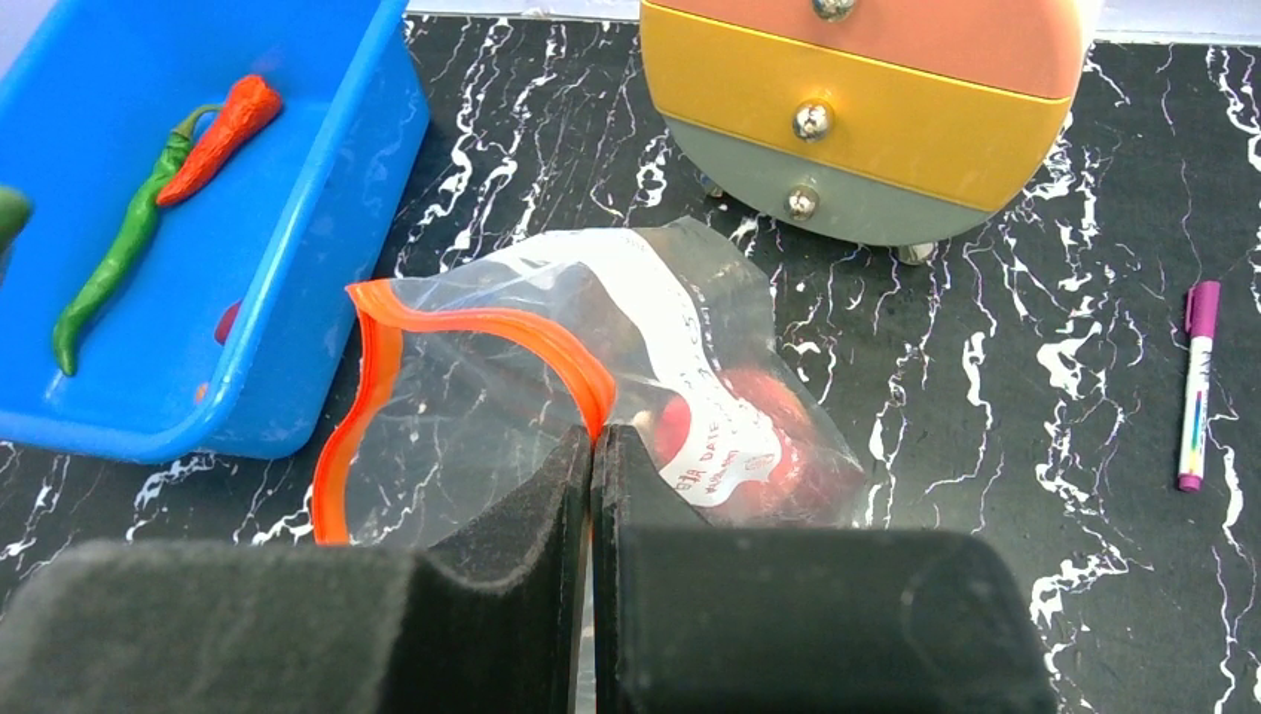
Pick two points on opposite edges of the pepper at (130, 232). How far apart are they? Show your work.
True size ≈ 26.4 cm
Edge pixels: (57, 362), (202, 106)
Apparent size = √((202 − 57)² + (362 − 106)²) = 294 px
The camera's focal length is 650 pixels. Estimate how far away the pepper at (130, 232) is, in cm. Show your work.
Depth = focal length × true size / apparent size = 650 × 26.4 / 294 = 58.4 cm
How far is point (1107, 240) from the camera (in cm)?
44.1
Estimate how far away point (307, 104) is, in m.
0.603
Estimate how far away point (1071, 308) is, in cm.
42.6
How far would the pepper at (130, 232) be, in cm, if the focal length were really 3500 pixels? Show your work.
Depth = focal length × true size / apparent size = 3500 × 26.4 / 294 = 314.3 cm
